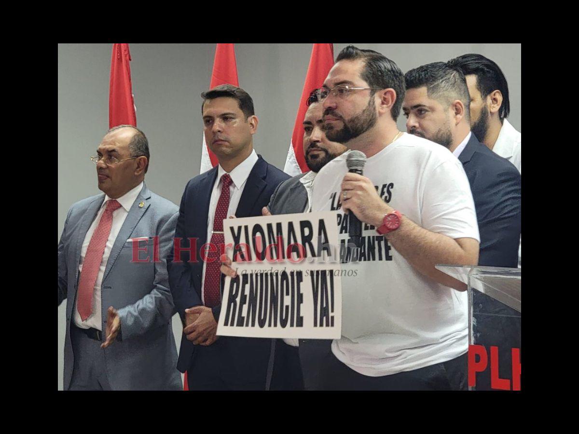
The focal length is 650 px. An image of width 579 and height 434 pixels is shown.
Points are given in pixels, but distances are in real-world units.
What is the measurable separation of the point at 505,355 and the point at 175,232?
6.71 ft

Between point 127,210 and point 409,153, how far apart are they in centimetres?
185

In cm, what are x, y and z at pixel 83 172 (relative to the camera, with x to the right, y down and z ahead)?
(-134, -29, 425)

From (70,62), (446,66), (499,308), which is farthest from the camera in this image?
(70,62)

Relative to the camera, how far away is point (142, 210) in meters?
4.12

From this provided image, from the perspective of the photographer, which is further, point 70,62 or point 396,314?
point 70,62

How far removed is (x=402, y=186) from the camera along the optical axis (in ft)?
10.9

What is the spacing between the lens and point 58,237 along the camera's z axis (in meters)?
4.25

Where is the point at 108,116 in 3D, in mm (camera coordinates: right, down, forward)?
(-1179, -652, 4258)

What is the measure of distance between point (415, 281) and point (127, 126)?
2103 millimetres

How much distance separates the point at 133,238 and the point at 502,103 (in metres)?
2.29

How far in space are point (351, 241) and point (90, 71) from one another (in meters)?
2.15

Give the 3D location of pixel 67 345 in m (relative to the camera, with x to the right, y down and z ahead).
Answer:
(-1.41, 0.82, 4.16)

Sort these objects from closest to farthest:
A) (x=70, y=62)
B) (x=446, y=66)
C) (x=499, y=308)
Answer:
(x=499, y=308), (x=446, y=66), (x=70, y=62)

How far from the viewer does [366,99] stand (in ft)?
11.3

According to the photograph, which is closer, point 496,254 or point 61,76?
point 496,254

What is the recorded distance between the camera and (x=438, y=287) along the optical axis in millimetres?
3273

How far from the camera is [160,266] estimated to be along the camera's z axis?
400 centimetres

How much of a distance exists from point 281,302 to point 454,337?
95 centimetres

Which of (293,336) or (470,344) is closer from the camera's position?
(470,344)

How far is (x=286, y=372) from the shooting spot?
366cm

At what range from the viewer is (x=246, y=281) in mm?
3734

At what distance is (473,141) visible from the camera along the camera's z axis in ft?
11.0
